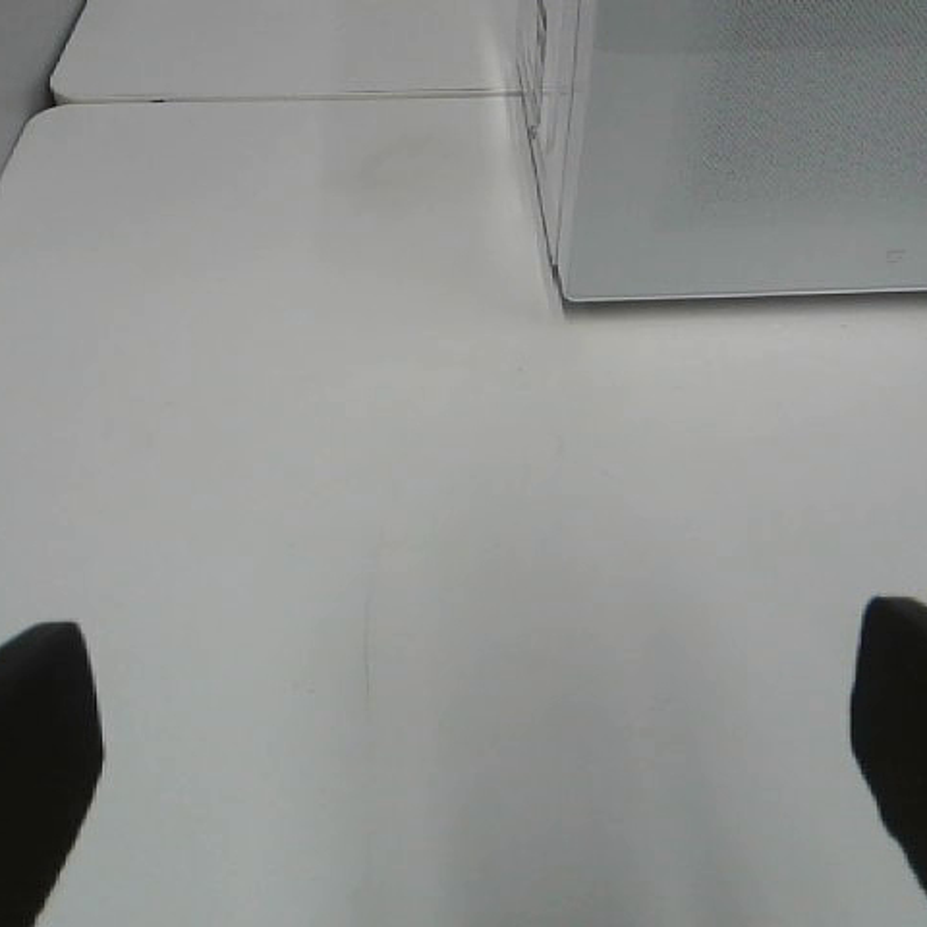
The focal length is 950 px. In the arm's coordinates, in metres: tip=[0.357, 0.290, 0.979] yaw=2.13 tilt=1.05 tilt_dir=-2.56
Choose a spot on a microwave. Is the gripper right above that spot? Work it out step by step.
Microwave: pixel (729, 145)
Spot straight below the gripper: below the image
Offset right in the image ≈ 0.126 m
Offset up in the image ≈ 0.343 m
Image right, in the arm's axes = (cos(yaw), sin(yaw)) = (cos(2.13), sin(2.13)) = (-0.531, 0.848)
Image up, in the arm's axes = (-sin(yaw), cos(yaw)) = (-0.848, -0.531)
Move = offset right × image right + offset up × image up = 0.126 × (-0.531, 0.848) + 0.343 × (-0.848, -0.531) = (-0.358, -0.075) m
New position = tip + move = (0.357, 0.290) + (-0.358, -0.075) = (-0.001, 0.215) m
Length of the move = √((-0.358)² + (-0.075)²) = 0.366 m
Lined up (within 0.02 m)? 0.366 ≥ 0.02, so no
